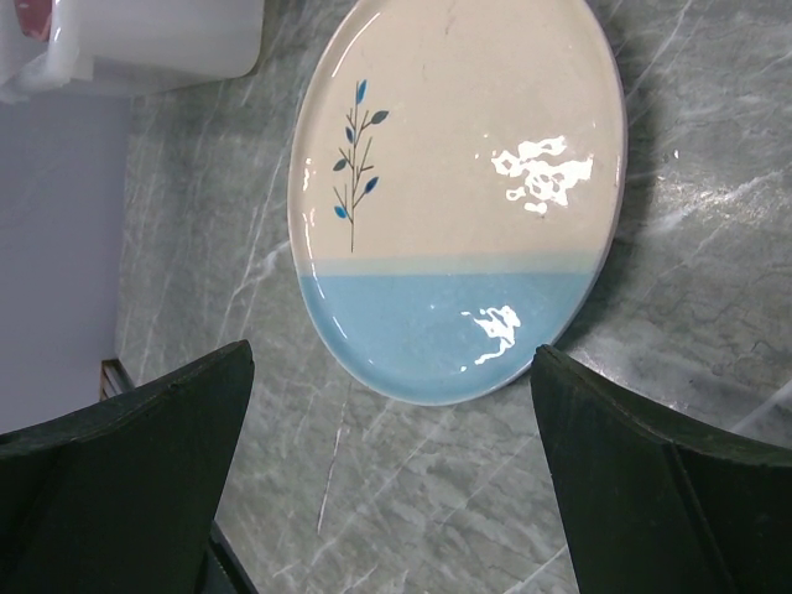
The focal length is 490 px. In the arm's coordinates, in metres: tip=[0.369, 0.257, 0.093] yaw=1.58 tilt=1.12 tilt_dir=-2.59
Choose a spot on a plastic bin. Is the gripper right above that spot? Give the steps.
Plastic bin: pixel (108, 46)
Spot straight below the gripper: (521, 340)
Offset right in the image ≈ -0.205 m
Offset up in the image ≈ 0.162 m
Image right, in the arm's axes = (cos(yaw), sin(yaw)) = (cos(1.58), sin(1.58)) = (-0.009, 1.000)
Image up, in the arm's axes = (-sin(yaw), cos(yaw)) = (-1.000, -0.009)
Move = offset right × image right + offset up × image up = -0.205 × (-0.009, 1.000) + 0.162 × (-1.000, -0.009) = (-0.160, -0.206) m
Goal = tip + move = (0.369, 0.257) + (-0.160, -0.206) = (0.209, 0.051) m
Distance to move = √((-0.160)² + (-0.206)²) = 0.261 m
Lined up (within 0.02 m)? 0.261 ≥ 0.02, so no
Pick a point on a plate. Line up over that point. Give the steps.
Plate: pixel (458, 172)
Spot straight below the gripper: (521, 340)
Offset right in the image ≈ -0.035 m
Offset up in the image ≈ 0.075 m
Image right, in the arm's axes = (cos(yaw), sin(yaw)) = (cos(1.58), sin(1.58)) = (-0.009, 1.000)
Image up, in the arm's axes = (-sin(yaw), cos(yaw)) = (-1.000, -0.009)
Move = offset right × image right + offset up × image up = -0.035 × (-0.009, 1.000) + 0.075 × (-1.000, -0.009) = (-0.075, -0.036) m
Goal = tip + move = (0.369, 0.257) + (-0.075, -0.036) = (0.294, 0.221) m
Distance to move = √((-0.075)² + (-0.036)²) = 0.083 m
Lined up to begin with (within 0.02 m)? 0.083 ≥ 0.02, so no
